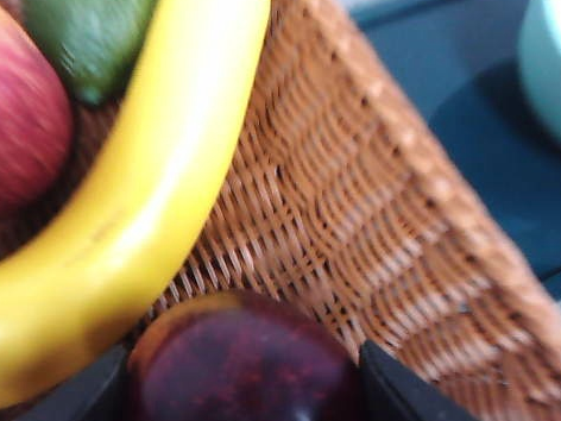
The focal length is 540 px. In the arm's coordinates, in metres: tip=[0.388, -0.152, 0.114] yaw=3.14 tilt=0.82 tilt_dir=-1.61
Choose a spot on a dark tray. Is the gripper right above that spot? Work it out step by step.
Dark tray: pixel (446, 38)
Where the gripper would land: (249, 359)
Error right in the image: about 0.101 m
Error up in the image: about 0.173 m
Image right, in the arm's axes = (cos(yaw), sin(yaw)) = (cos(3.14), sin(3.14)) = (-1.000, 0.002)
Image up, in the arm's axes = (-sin(yaw), cos(yaw)) = (-0.002, -1.000)
Move = error right * image right + error up * image up = 0.101 * (-1.000, 0.002) + 0.173 * (-0.002, -1.000) = (-0.101, -0.173) m
New position = tip + move = (0.388, -0.152) + (-0.101, -0.173) = (0.287, -0.325) m
Distance to move = sqrt((-0.101)^2 + (-0.173)^2) = 0.200 m
Lined up (within 0.02 m)? 0.200 >= 0.02, so no
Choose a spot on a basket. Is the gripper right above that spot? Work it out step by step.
Basket: pixel (346, 217)
Where the gripper would land: (249, 359)
Error right in the image: about 0.038 m
Error up in the image: about 0.064 m
Image right, in the arm's axes = (cos(yaw), sin(yaw)) = (cos(3.14), sin(3.14)) = (-1.000, 0.002)
Image up, in the arm's axes = (-sin(yaw), cos(yaw)) = (-0.002, -1.000)
Move = error right * image right + error up * image up = 0.038 * (-1.000, 0.002) + 0.064 * (-0.002, -1.000) = (-0.038, -0.064) m
New position = tip + move = (0.388, -0.152) + (-0.038, -0.064) = (0.350, -0.216) m
Distance to move = sqrt((-0.038)^2 + (-0.064)^2) = 0.074 m
Lined up (within 0.02 m)? 0.074 >= 0.02, so no
